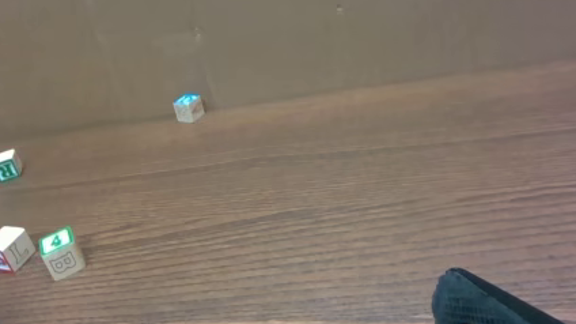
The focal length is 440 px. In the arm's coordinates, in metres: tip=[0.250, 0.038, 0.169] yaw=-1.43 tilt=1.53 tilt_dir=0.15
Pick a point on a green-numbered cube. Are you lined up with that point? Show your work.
Green-numbered cube: pixel (60, 251)
Going straight down, the gripper lands: below the picture
Offset right in the picture ~ -0.185 m
Offset up in the picture ~ 0.222 m
Picture right, in the arm's axes = (cos(yaw), sin(yaw)) = (cos(-1.43), sin(-1.43)) = (0.140, -0.990)
Picture up, in the arm's axes = (-sin(yaw), cos(yaw)) = (0.990, 0.140)
Move = offset right * picture right + offset up * picture up = -0.185 * (0.140, -0.990) + 0.222 * (0.990, 0.140) = (0.194, 0.214) m
New position = tip + move = (0.250, 0.038) + (0.194, 0.214) = (0.444, 0.252) m
Length of the move = sqrt(0.194**2 + 0.214**2) = 0.289 m
Lined up (within 0.02 m)? 0.289 >= 0.02, so no
